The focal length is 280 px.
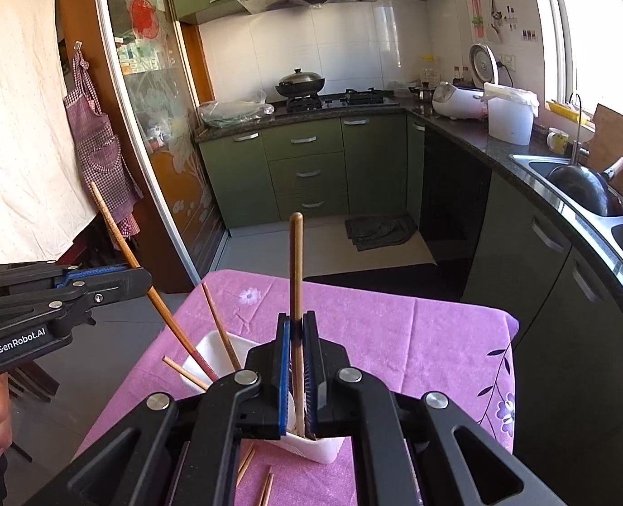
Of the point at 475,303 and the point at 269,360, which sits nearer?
the point at 269,360

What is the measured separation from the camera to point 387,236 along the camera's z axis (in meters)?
1.774

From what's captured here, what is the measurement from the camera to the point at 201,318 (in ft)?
1.554

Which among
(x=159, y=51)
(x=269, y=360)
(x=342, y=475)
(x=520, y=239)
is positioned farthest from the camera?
(x=159, y=51)

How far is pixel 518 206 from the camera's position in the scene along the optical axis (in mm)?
629

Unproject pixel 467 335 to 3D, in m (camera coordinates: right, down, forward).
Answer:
(0.245, 0.127, 0.373)

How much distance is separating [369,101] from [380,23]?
0.748 m

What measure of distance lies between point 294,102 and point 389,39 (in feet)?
3.051

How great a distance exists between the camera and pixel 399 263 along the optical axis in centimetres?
159.2

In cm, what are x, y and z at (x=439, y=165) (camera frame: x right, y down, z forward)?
(60.4, -40.8, 116.8)

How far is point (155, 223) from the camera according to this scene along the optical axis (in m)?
1.242

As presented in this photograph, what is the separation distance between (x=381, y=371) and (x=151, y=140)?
1.344 meters

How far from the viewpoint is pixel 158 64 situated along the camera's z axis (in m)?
1.093

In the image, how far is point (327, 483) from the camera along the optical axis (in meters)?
0.243

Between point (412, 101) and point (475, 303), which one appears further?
point (412, 101)

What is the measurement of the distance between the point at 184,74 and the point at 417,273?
1.874 metres

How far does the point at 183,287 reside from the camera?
153.9cm

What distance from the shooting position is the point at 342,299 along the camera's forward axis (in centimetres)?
47.4

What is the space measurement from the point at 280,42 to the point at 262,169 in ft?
3.324

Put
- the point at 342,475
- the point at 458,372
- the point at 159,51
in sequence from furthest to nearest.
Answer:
the point at 159,51, the point at 458,372, the point at 342,475

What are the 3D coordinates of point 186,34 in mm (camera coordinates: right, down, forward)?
(-822, -1513, 1331)

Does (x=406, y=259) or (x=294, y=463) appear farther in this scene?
(x=406, y=259)

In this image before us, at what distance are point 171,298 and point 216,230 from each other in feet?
1.834
